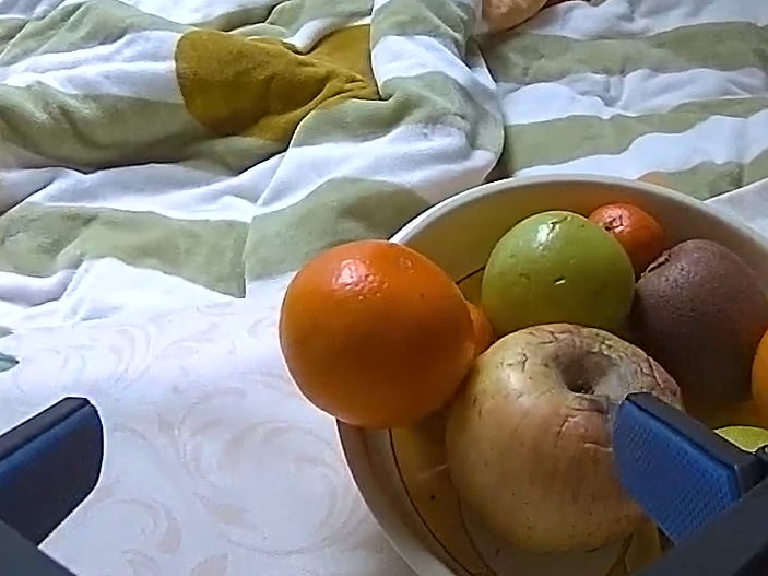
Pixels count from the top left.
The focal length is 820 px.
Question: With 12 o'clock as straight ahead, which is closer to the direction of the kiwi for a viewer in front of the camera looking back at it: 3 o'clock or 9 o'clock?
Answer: 9 o'clock

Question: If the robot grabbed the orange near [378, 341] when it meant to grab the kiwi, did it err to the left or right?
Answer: Left

